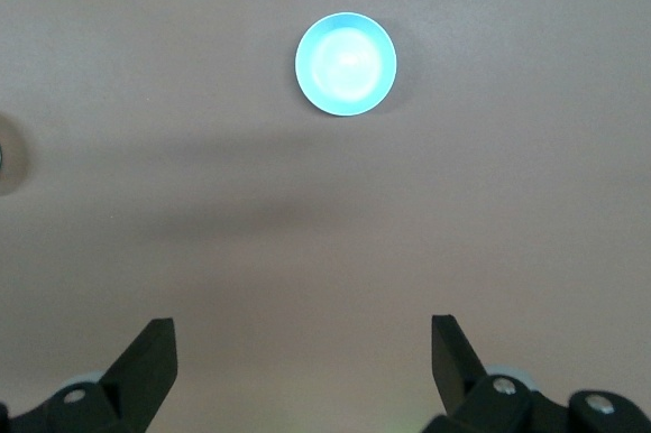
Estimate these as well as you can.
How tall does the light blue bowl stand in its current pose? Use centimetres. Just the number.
1.6
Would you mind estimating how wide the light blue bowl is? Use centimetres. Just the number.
12.3
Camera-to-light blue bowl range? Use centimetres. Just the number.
55.0
